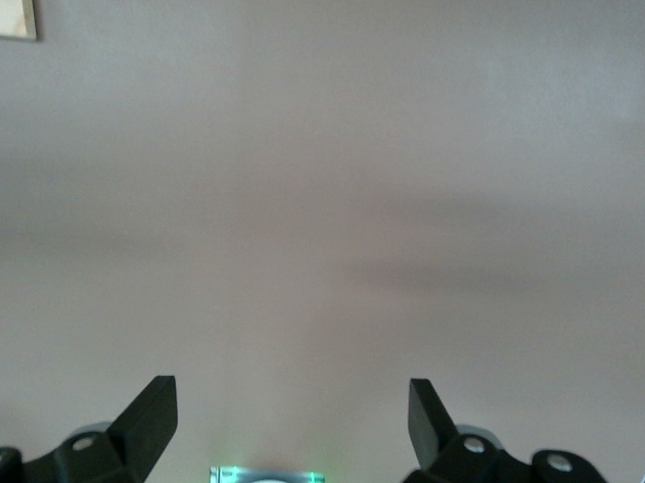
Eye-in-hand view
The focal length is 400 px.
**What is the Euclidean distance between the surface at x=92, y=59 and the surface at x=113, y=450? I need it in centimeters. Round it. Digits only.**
48

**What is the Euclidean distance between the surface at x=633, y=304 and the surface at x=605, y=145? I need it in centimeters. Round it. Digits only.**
25

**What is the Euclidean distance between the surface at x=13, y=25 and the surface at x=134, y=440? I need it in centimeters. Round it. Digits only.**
53

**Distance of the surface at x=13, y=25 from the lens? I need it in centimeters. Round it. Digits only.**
44

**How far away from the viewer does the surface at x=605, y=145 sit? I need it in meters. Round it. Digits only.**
0.51

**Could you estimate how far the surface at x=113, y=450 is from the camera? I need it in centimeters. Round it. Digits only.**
11

